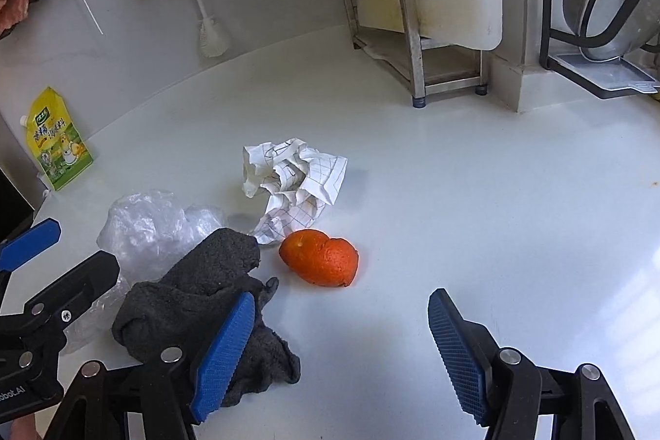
camera to the orange peel distance pls
Roughly is fine.
=> 15 cm
What does the orange peel measure across? Roughly is fine.
=> 3 cm
What's nearer the camera in this picture, the dark grey cloth or the white counter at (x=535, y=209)?
=> the dark grey cloth
Roughly how long would you say the orange peel is? Roughly is fine.
=> 4 cm
